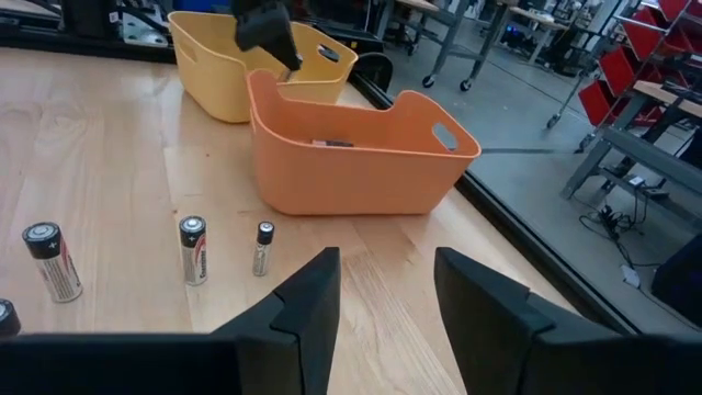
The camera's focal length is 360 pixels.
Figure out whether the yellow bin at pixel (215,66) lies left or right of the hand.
left

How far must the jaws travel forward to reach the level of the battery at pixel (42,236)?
0.059m

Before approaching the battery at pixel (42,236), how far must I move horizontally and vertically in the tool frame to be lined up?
0.162m to the left / 0.022m down

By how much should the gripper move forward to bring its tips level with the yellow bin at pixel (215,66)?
0.273m

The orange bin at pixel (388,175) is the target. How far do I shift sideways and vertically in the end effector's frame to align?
0.018m to the right / 0.028m down

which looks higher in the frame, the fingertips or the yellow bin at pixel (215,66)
the yellow bin at pixel (215,66)

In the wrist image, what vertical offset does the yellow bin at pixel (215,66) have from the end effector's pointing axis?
0.056m up

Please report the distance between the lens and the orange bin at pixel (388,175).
0.291m

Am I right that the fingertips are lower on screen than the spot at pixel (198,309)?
no

